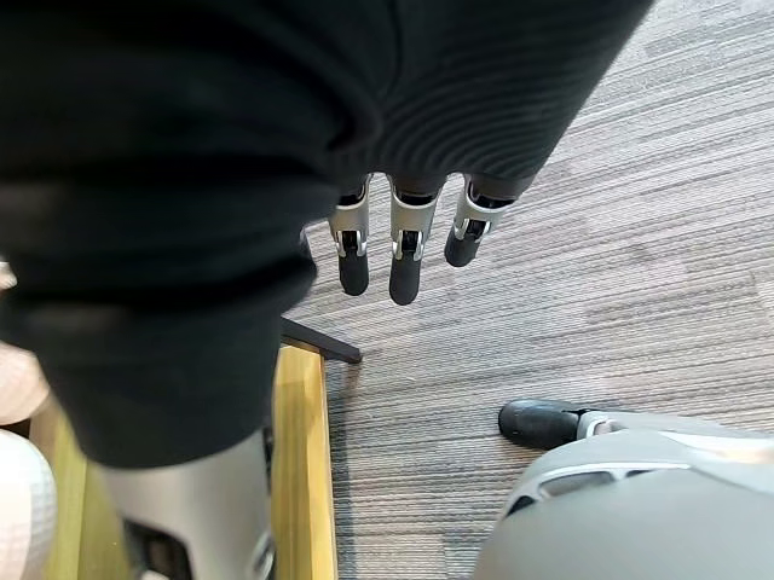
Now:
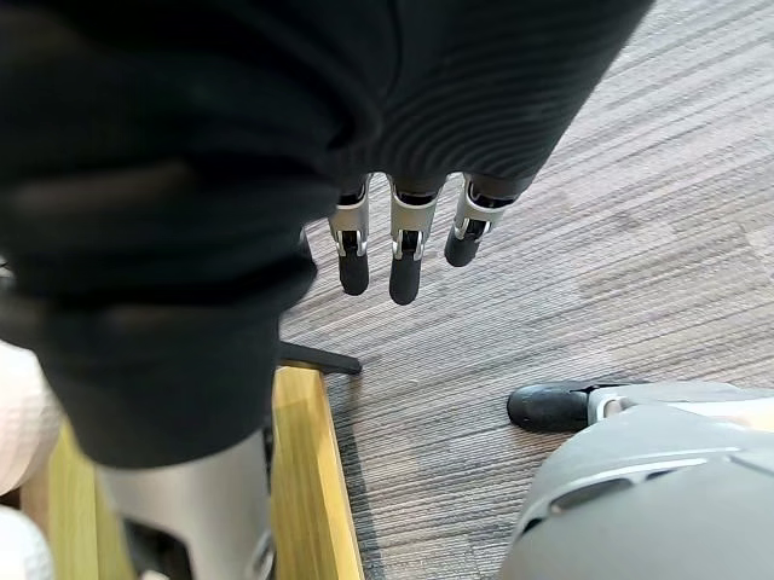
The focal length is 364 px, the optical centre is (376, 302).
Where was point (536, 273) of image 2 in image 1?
[546, 292]
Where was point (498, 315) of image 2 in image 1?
[503, 328]
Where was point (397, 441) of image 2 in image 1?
[386, 435]
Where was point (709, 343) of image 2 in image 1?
[704, 385]
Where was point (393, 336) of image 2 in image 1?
[397, 333]
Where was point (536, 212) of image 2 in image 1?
[554, 232]
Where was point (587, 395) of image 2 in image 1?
[578, 417]
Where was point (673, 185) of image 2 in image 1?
[692, 225]
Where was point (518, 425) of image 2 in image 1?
[506, 437]
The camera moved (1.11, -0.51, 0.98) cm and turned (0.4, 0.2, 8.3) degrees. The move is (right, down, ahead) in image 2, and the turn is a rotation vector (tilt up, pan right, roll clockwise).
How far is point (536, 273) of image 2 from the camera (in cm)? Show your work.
Match in image 1: (546, 292)
Lens distortion: small
With the camera's turn undone = (546, 292) rotated by (-0.4, -0.2, -8.3) degrees = (541, 270)
Parallax in x = 541 - 536 = 5 px, too small to triangulate
Depth ≈ 52.4 cm
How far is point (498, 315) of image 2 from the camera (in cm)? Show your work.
Match in image 1: (503, 328)
Lens distortion: small
With the camera's turn undone = (503, 328) rotated by (-0.4, -0.2, -8.3) degrees = (504, 312)
Parallax in x = 504 - 498 = 6 px, too small to triangulate
Depth ≈ 53.4 cm
